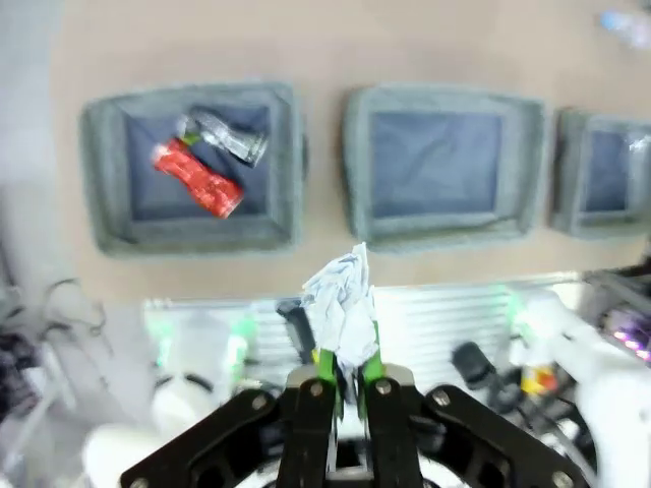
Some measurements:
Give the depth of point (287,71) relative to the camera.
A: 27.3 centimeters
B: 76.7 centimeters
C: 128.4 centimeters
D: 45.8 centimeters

D

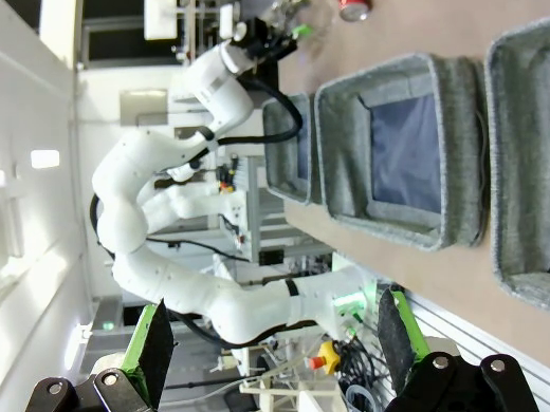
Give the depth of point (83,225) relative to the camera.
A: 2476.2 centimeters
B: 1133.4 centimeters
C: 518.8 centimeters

C

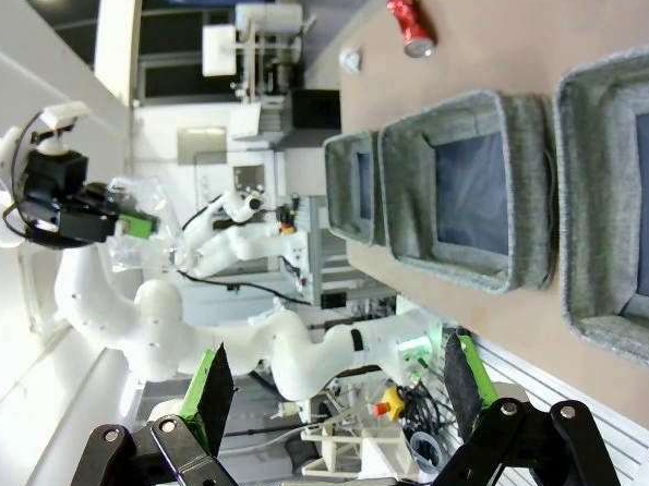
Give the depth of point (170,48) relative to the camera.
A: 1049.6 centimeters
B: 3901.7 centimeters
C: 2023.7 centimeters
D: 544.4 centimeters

D

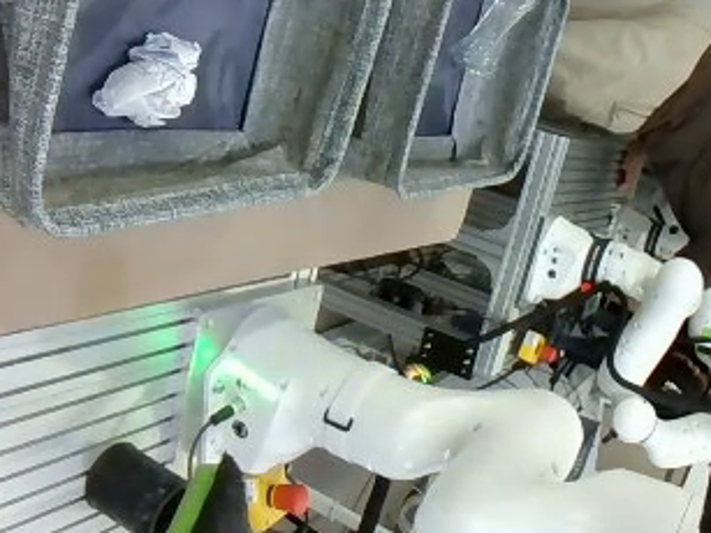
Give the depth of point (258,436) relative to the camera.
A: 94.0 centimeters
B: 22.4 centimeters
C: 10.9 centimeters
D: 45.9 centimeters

A

